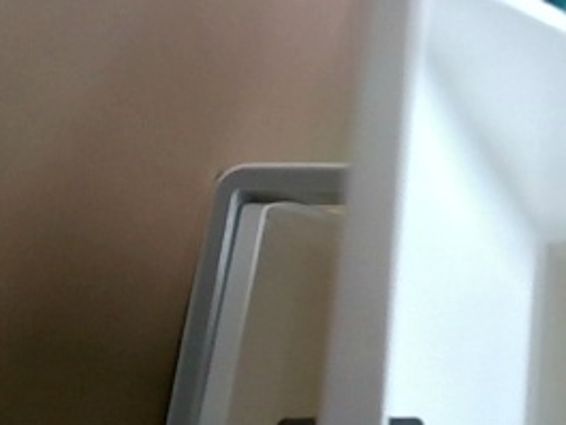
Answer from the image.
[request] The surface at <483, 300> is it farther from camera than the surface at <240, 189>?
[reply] no
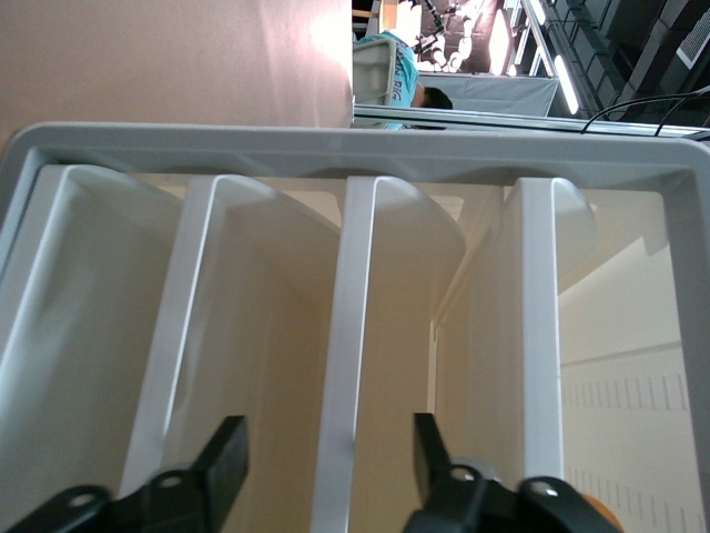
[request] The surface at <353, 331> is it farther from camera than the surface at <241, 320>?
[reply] no
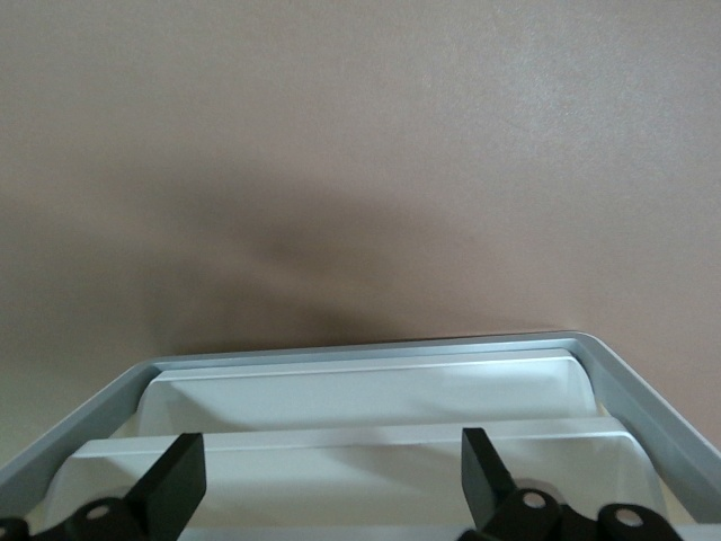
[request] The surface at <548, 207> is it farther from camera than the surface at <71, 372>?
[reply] no
